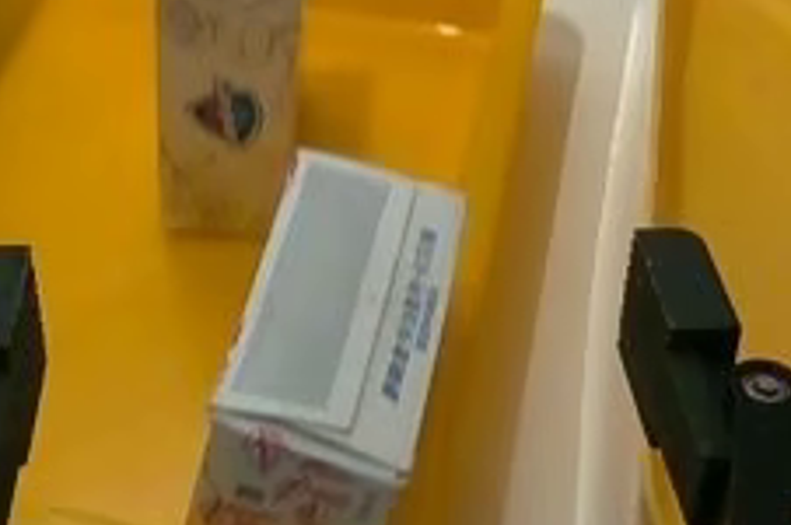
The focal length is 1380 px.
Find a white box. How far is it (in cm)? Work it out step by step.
Pixel: (323, 390)
Opposite edges: (238, 341), (429, 385)
Apparent span = √((429 - 238)² + (385 - 341)²) = 196 px
True span ≈ 3.2 cm
Distance = focal length · true span / apparent span = 1380 · 3.2 / 196 = 22.5 cm
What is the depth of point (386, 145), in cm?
39.5
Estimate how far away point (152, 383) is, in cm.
34.1
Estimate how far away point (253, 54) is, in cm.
32.0
